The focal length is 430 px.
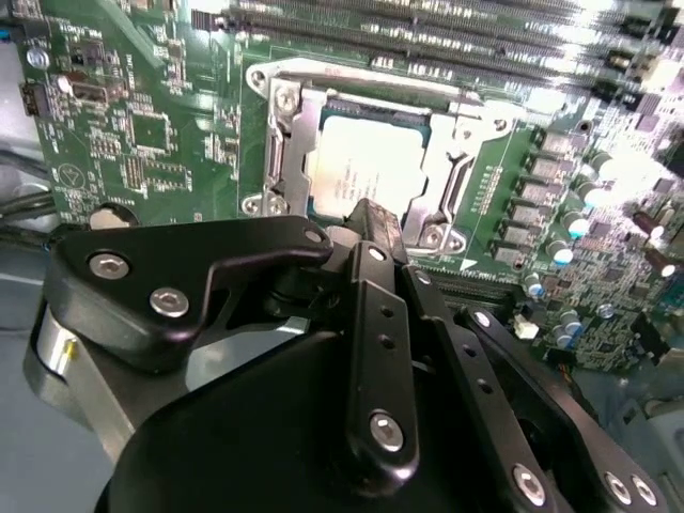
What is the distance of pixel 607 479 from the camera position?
0.080 meters

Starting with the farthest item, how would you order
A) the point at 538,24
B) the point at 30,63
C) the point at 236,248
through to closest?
the point at 30,63 > the point at 538,24 > the point at 236,248

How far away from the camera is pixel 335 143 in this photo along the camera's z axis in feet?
0.549

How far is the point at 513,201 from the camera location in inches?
7.07

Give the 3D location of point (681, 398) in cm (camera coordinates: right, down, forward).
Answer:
(14.9, 6.4, 18.3)

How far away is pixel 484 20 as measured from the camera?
0.144m

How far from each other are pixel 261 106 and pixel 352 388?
133 mm

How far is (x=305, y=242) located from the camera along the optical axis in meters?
0.110

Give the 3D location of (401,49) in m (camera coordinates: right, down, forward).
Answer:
(0.022, -0.073, 0.152)

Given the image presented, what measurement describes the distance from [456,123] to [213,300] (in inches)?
4.50

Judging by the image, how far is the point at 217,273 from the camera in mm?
88

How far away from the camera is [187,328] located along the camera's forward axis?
2.81 inches

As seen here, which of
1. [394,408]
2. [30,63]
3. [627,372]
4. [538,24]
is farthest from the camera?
[627,372]

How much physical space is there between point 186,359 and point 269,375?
0.016 metres

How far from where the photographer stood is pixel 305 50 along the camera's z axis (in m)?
0.156

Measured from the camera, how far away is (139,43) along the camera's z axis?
0.161m

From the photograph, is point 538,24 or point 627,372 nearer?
point 538,24

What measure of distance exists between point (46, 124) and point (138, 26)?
0.065 meters

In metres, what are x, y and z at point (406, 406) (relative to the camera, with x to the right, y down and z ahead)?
(0.011, 0.026, 0.071)

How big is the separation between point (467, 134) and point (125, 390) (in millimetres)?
144

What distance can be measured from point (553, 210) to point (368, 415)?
0.153m

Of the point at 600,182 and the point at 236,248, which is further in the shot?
the point at 600,182

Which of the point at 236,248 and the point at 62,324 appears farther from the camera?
the point at 236,248
